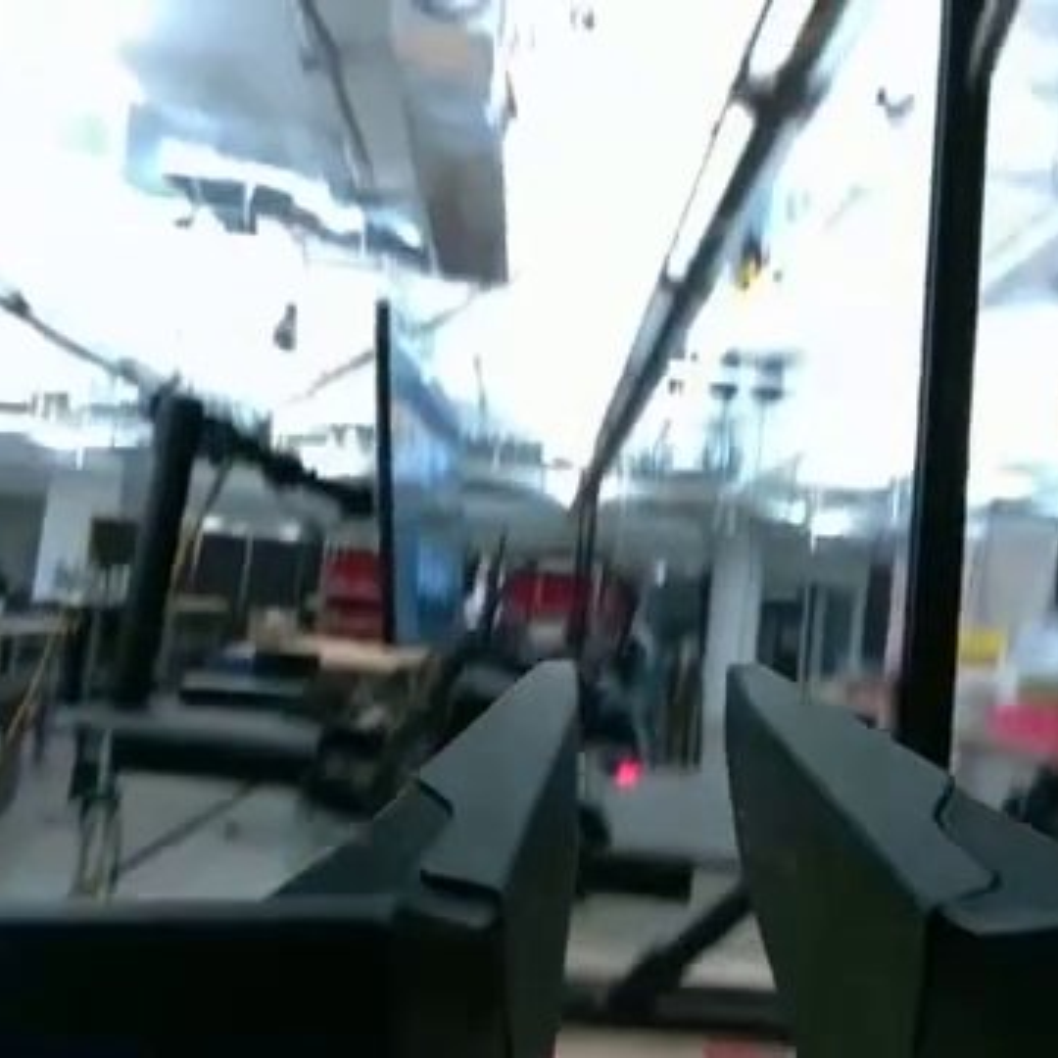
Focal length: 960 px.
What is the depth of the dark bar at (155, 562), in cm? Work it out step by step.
Actual span ≈ 38.8 cm
Edge pixels: (131, 710), (183, 394)
Span in pixels = √((183 − 131)² + (710 − 394)²) = 320 px
Distance from the camera = focal length × actual span ÷ span in pixels = 960 × 38.8 ÷ 320 = 116.4 cm
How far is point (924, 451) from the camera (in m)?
0.669
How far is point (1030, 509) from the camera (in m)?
2.636
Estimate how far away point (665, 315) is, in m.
3.504
